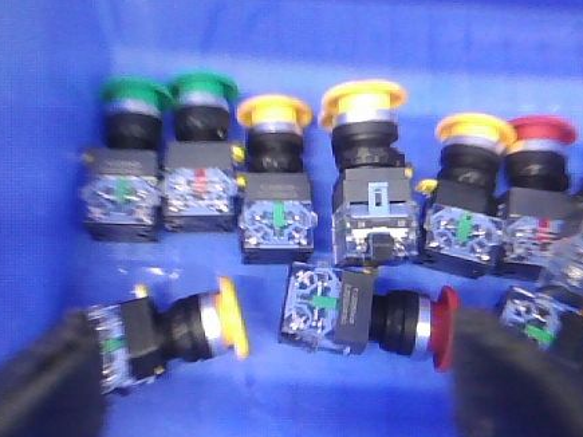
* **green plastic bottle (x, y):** Green plastic bottle not found
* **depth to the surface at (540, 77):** 34.9cm
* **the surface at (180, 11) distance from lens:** 35.0cm
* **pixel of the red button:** (375, 311)
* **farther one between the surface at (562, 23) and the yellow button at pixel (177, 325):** The surface at (562, 23)
